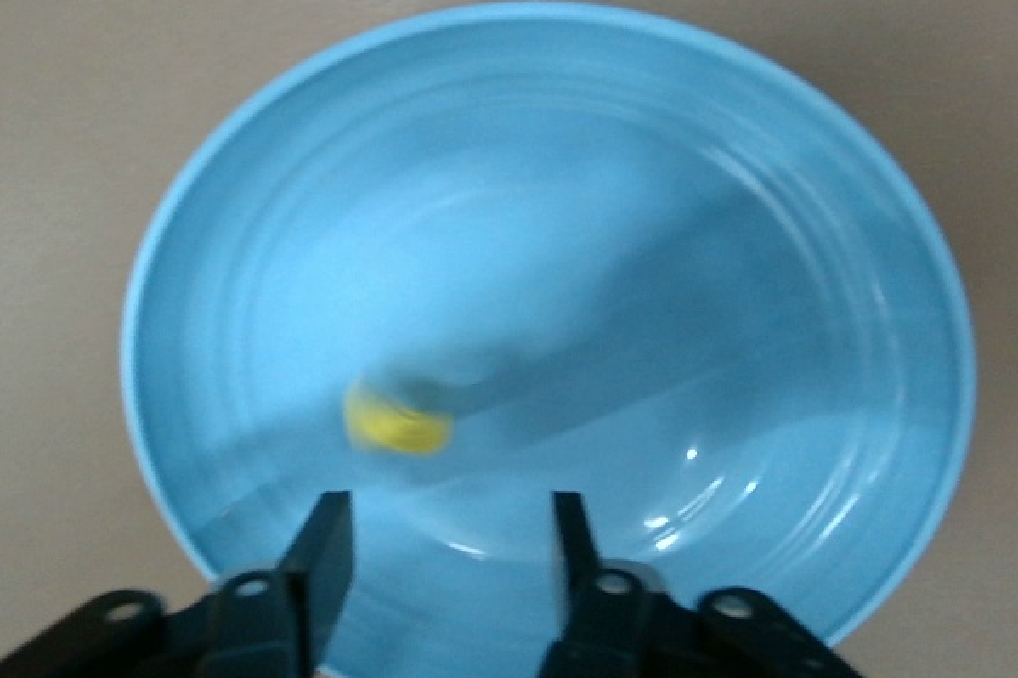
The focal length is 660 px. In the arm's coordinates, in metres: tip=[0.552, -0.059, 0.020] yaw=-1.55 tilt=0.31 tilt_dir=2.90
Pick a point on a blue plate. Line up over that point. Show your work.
Blue plate: at (677, 299)
Spot straight below the gripper: (460, 471)
Error right in the image ≈ 0.055 m
Error up in the image ≈ 0.052 m
Image right, in the arm's axes = (cos(yaw), sin(yaw)) = (cos(-1.55), sin(-1.55)) = (0.021, -1.000)
Image up, in the arm's axes = (-sin(yaw), cos(yaw)) = (1.000, 0.021)
Move = error right · image right + error up · image up = 0.055 · (0.021, -1.000) + 0.052 · (1.000, 0.021) = (0.053, -0.054) m
Target = tip + move = (0.552, -0.059) + (0.053, -0.054) = (0.605, -0.113) m
Length of the move = √(0.053² + (-0.054)²) = 0.076 m
Already lined up (within 0.02 m)? 0.076 ≥ 0.02, so no
